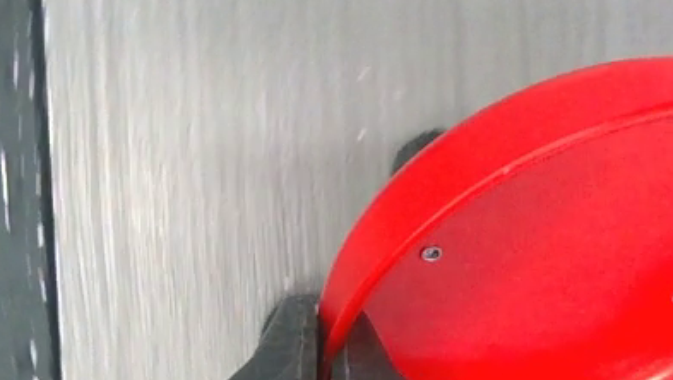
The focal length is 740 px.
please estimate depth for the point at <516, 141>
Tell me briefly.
Close to 4.2 inches.
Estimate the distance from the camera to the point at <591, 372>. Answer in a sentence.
The depth is 6.6 inches.
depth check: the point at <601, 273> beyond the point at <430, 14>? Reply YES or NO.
NO
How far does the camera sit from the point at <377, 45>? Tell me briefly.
17.0 inches or so.
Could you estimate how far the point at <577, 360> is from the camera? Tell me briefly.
Roughly 6.5 inches from the viewpoint.
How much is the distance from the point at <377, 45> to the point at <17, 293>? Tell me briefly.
About 9.7 inches apart.
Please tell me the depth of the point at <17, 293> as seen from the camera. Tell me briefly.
About 16.1 inches.
